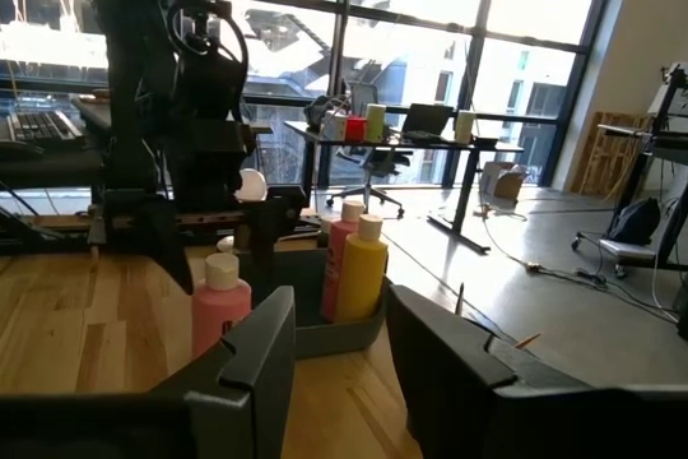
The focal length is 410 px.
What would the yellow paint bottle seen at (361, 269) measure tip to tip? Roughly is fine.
13 cm.
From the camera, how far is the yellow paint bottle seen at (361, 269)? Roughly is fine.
47 cm.
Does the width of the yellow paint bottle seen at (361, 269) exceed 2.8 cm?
Yes.
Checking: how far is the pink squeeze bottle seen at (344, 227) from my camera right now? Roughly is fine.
51 cm.
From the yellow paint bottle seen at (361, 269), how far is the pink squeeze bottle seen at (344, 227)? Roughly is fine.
6 cm.
